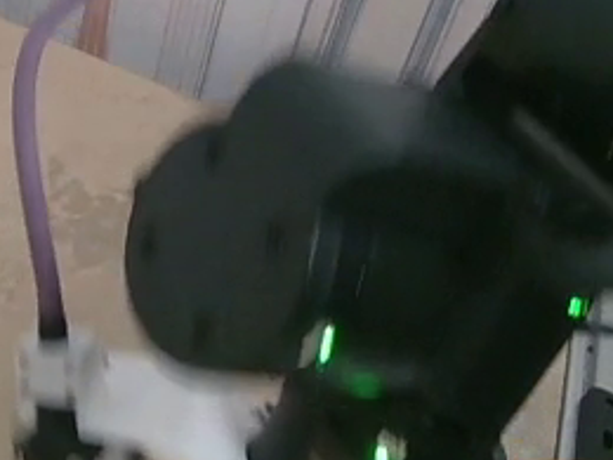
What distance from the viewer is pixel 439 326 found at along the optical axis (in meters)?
0.213

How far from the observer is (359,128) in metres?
0.179

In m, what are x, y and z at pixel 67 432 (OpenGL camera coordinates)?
(-0.070, -0.059, -0.265)

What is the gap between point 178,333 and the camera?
199 mm

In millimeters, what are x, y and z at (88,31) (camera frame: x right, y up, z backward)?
(-212, 193, -868)

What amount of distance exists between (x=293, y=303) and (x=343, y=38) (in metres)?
0.648

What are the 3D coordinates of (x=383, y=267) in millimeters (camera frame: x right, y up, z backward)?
(15, -8, -194)

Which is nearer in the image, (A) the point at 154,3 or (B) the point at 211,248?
(B) the point at 211,248

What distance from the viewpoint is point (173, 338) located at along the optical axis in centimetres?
20.0

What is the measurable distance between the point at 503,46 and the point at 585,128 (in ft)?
0.101

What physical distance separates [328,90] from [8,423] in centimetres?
37.8

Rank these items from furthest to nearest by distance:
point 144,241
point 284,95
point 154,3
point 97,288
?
point 154,3 → point 97,288 → point 144,241 → point 284,95

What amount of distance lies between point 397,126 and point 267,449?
0.116 m

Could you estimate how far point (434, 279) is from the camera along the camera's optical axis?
0.207 meters

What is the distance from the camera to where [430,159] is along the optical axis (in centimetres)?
18.5

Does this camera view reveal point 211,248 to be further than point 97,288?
No

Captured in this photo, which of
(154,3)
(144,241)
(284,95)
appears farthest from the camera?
(154,3)

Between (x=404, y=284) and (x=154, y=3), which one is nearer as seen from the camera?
(x=404, y=284)

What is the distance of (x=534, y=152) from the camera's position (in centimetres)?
22.1

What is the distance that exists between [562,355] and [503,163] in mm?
508

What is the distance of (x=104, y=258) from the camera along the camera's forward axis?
2.015ft

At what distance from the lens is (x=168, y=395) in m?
0.276

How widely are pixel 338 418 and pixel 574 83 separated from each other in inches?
4.02
